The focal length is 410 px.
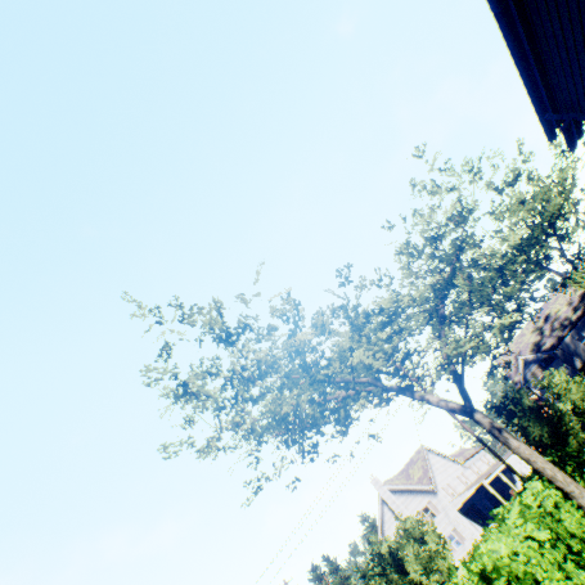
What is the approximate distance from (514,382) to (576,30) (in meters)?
46.6

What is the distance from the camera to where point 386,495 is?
4896 cm

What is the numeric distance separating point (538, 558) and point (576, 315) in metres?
41.6

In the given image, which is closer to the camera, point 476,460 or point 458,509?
point 458,509

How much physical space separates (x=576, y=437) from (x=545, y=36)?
17.8m

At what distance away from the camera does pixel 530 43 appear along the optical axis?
6.89 meters

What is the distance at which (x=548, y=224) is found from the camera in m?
32.3

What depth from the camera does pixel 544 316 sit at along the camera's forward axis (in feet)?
152

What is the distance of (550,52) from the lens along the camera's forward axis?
6.99 meters

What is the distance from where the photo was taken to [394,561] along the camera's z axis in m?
23.2

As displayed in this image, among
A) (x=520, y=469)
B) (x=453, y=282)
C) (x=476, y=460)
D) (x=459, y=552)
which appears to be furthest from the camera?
(x=476, y=460)

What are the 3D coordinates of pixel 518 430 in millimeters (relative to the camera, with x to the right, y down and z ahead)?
(11077, 6674, 19357)

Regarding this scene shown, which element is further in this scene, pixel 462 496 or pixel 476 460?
pixel 476 460

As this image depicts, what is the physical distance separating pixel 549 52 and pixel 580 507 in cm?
1157

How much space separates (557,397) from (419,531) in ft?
51.7

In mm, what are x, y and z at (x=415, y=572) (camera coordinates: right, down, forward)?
(7059, 15685, 22588)

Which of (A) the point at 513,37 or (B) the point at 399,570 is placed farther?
(B) the point at 399,570

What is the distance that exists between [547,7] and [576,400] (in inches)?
1110

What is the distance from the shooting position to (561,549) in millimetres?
9160

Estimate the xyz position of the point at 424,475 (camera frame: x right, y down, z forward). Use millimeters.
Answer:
(16069, 21732, 48020)

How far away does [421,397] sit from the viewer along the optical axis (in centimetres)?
1474

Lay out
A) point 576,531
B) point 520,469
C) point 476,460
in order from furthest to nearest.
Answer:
point 476,460 → point 520,469 → point 576,531

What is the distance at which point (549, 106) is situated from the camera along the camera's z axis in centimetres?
865
